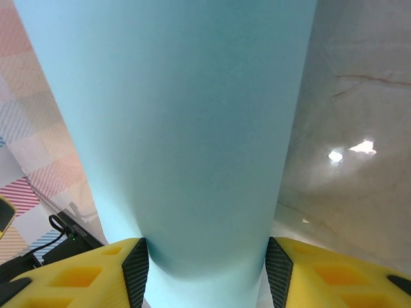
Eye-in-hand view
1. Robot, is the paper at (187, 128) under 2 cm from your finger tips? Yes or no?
no
